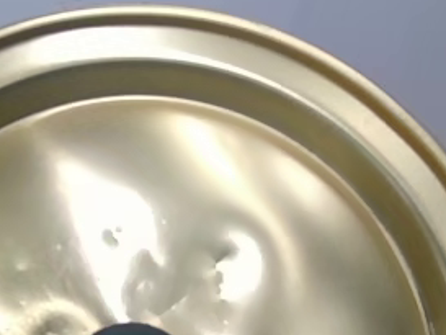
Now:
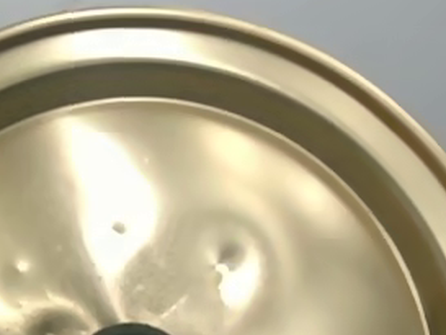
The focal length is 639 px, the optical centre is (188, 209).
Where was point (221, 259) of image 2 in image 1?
moved
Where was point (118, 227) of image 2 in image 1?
moved
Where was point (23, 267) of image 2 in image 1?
moved
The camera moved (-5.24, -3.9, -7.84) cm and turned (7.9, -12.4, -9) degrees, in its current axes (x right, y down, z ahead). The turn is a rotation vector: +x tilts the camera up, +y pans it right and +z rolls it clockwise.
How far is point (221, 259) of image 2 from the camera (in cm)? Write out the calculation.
Same point in image 1: it moved, so can't triangulate
Estimated depth ≈ 14.6 cm
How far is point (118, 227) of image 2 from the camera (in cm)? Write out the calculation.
Same point in image 1: it moved, so can't triangulate
Estimated depth ≈ 14.7 cm
